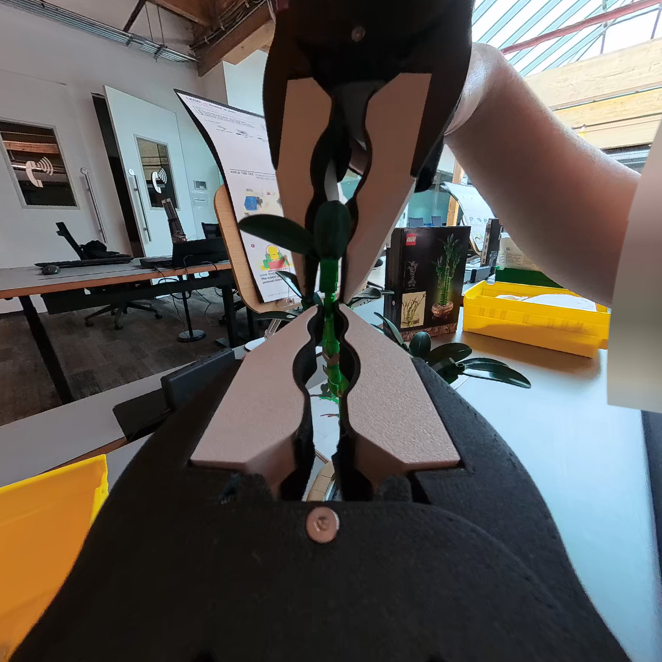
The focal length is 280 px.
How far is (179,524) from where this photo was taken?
51mm

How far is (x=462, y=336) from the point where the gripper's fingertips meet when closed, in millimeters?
653

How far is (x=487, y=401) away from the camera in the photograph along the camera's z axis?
17.87 inches

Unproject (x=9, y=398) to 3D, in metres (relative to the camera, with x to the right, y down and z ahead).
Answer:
(-1.955, 0.412, 1.691)

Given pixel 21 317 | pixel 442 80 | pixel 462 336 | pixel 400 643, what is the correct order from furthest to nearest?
pixel 21 317 > pixel 462 336 > pixel 442 80 > pixel 400 643

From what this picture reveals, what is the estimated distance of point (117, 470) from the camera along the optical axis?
33.3cm

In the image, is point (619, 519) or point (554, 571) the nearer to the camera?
point (554, 571)

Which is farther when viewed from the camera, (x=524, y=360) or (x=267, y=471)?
(x=524, y=360)

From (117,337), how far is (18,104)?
2668mm

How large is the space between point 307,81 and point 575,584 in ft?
0.616

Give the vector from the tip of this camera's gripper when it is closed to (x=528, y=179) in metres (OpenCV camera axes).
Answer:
(0.147, -0.098, 0.053)

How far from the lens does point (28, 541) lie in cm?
20.7

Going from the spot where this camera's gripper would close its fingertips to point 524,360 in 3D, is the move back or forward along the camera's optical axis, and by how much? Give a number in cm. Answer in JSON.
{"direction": "forward", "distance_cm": 43.5}

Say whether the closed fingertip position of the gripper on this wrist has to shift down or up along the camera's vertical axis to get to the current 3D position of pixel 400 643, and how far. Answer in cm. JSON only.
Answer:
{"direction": "down", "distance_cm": 5.7}

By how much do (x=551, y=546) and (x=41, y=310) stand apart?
4.747m

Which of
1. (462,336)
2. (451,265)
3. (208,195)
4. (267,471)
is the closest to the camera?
(267,471)

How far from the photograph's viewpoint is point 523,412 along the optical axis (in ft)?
1.403

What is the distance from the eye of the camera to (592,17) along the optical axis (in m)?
4.084

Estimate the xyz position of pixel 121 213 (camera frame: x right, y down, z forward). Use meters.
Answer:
(-2.740, -1.529, 3.628)

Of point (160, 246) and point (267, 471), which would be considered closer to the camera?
point (267, 471)

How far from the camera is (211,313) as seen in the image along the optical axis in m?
3.257

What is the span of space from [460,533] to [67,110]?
4.911 metres

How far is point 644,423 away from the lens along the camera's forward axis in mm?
390

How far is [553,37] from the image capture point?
14.375 ft

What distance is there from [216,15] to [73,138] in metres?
2.223

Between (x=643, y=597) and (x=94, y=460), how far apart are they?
44.0cm

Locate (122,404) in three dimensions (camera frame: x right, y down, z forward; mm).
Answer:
(-338, 120, 452)
